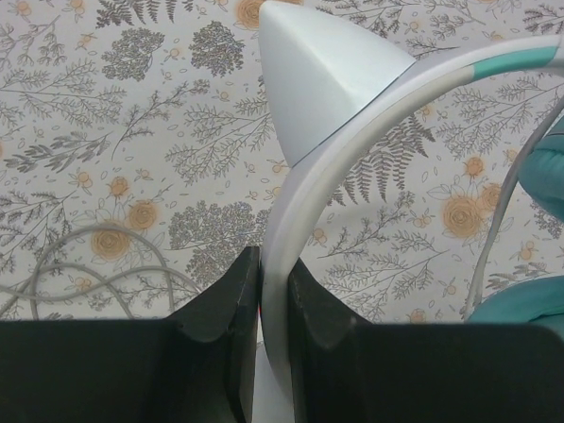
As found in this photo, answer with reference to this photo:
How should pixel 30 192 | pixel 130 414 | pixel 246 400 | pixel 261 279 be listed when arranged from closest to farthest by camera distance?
pixel 130 414, pixel 246 400, pixel 261 279, pixel 30 192

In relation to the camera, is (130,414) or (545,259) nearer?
(130,414)

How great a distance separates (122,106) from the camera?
1.271 ft

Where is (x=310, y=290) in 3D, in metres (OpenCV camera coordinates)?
(0.007, 0.021, 0.098)

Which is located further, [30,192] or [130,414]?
[30,192]

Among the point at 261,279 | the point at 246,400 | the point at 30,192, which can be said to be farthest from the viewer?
the point at 30,192

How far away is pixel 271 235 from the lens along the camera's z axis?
4.60 inches

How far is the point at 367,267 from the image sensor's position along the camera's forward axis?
38.4cm

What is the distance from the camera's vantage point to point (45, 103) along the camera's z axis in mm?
384

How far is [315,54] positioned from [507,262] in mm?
379

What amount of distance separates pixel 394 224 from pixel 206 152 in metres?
0.210

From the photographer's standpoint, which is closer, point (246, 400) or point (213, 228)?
point (246, 400)

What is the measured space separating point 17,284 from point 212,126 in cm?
25.5

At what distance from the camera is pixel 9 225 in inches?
14.60

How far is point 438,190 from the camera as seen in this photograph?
0.395 meters

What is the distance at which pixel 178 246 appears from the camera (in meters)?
0.377

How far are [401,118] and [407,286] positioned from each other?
1.028 feet

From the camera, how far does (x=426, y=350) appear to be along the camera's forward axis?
0.032 meters

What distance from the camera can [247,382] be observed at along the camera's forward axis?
9.1 centimetres

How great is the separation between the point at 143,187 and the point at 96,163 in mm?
55

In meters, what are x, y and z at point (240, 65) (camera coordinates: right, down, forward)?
(-0.045, -0.157, 0.397)

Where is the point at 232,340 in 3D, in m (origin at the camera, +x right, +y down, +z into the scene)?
(-0.009, 0.022, 0.064)

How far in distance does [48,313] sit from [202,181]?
204 millimetres
